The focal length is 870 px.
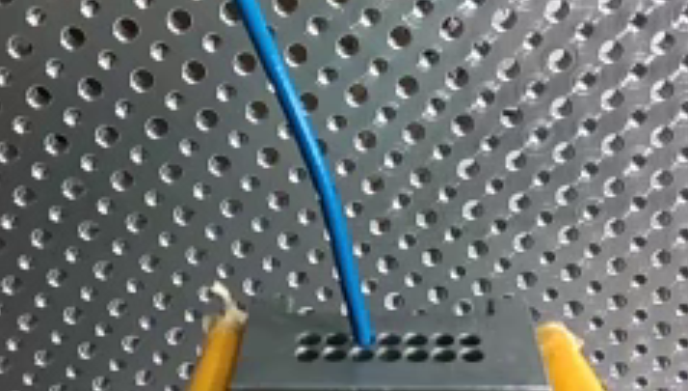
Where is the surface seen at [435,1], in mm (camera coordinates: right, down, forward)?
(34, -72, 326)

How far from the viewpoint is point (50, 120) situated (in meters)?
0.34

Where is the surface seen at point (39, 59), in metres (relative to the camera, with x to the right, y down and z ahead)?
(-0.114, -0.051, 0.333)

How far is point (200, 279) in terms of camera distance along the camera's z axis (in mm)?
381

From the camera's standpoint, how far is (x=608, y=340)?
0.40 meters

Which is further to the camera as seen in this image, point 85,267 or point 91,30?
point 85,267

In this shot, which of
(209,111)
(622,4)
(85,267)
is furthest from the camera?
(85,267)

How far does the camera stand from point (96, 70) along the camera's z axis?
1.101ft

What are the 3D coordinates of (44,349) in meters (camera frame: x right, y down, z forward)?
(-0.134, 0.069, 0.396)

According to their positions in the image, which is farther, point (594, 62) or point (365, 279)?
point (365, 279)

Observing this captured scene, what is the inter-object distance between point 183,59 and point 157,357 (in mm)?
145

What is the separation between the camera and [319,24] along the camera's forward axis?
33.2 centimetres

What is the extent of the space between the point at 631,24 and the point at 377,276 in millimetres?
148

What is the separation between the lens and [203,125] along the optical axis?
0.35m

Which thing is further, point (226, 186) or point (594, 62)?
point (226, 186)

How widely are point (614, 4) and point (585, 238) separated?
0.10 metres

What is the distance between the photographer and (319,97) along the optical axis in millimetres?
342

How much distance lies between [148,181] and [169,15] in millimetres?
69

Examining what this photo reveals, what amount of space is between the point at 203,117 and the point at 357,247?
8.6cm

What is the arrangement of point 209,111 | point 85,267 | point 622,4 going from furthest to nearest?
point 85,267
point 209,111
point 622,4

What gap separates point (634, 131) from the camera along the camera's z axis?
0.35 m

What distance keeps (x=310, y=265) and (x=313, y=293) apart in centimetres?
1.5

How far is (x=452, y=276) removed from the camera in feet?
1.26
